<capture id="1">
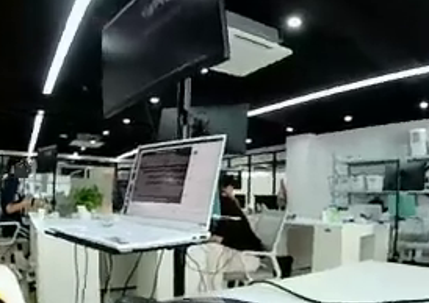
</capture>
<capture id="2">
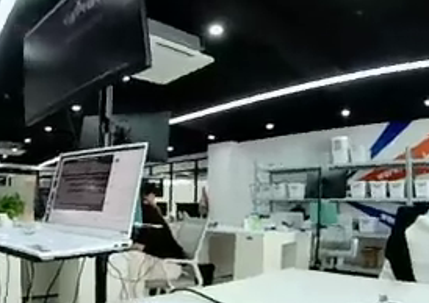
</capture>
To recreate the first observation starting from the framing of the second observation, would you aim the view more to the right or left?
left
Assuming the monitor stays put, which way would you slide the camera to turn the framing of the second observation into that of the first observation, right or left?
left
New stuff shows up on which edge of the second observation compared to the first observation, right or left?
right
